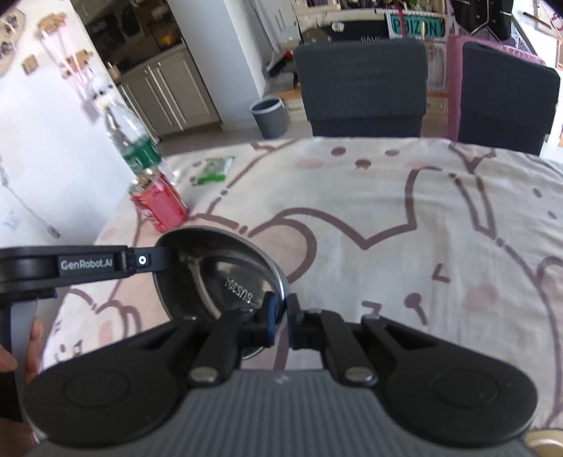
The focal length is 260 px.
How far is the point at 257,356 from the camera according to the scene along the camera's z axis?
9.71 inches

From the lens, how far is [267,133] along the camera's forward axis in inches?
73.11

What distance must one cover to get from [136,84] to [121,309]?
252.7 cm

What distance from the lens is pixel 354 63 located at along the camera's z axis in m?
0.583

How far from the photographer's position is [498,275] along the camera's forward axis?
21.9 centimetres

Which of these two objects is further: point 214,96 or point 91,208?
point 214,96

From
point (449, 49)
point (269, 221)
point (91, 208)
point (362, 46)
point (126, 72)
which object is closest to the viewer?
point (269, 221)

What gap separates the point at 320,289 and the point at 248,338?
0.195 meters

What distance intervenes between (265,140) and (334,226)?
5.776 feet

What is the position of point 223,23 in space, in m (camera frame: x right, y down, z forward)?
(-0.413, -1.532, 1.353)

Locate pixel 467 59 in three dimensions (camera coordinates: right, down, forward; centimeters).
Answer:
(56.3, -54.3, 49.6)

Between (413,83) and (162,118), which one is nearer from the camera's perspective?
(413,83)

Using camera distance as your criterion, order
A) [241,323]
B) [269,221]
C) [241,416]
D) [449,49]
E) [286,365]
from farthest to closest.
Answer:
1. [449,49]
2. [269,221]
3. [286,365]
4. [241,323]
5. [241,416]

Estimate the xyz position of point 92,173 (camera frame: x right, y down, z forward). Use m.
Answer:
(-0.710, -0.246, 0.776)

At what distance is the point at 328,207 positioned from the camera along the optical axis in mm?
342

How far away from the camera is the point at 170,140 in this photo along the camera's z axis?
239.0 cm

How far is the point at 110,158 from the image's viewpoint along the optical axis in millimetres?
842

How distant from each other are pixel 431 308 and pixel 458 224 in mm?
120

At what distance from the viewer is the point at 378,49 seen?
533 mm

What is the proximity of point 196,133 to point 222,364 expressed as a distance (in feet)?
8.565

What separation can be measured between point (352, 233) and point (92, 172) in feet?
3.137

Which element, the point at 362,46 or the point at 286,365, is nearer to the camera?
the point at 286,365

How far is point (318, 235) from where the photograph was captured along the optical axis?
0.319 metres
